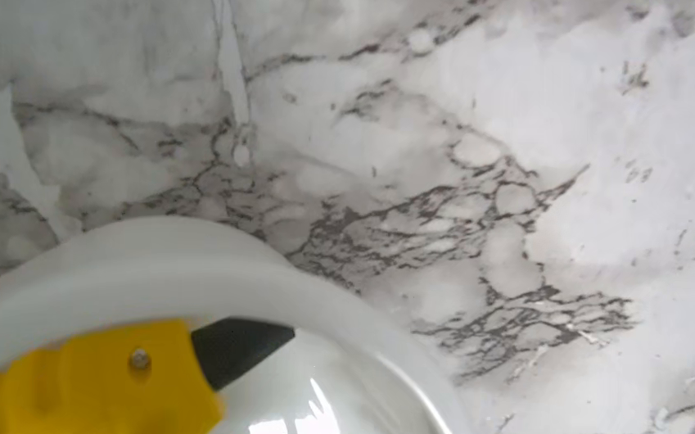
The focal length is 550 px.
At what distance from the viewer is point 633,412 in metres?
0.196

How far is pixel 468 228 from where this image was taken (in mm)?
150

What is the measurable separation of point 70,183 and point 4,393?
0.044 meters

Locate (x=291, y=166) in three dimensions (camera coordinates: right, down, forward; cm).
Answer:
(-1.3, -1.0, 12.8)

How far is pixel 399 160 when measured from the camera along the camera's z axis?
0.450 ft

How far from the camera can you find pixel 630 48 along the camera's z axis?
15.1 centimetres

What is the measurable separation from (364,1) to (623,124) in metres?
0.080

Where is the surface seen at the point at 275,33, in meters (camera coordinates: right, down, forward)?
(-0.016, -0.035, 0.119)

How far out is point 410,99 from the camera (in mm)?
134

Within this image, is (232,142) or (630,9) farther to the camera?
(630,9)

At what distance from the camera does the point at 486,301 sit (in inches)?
6.26

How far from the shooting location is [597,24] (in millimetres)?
146

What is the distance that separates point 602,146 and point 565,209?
0.058 ft

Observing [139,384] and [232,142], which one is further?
[232,142]

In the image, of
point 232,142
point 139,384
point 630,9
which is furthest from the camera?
point 630,9

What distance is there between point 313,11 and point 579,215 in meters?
0.092

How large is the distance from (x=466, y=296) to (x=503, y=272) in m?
0.012

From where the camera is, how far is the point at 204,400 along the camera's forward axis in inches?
3.59

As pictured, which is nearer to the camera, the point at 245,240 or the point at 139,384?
the point at 139,384

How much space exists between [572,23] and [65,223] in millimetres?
126

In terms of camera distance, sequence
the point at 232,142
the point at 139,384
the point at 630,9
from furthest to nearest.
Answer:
the point at 630,9
the point at 232,142
the point at 139,384

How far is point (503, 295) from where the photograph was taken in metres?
0.160

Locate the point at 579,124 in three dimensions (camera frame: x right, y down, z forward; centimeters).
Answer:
(5.9, -2.1, 15.2)
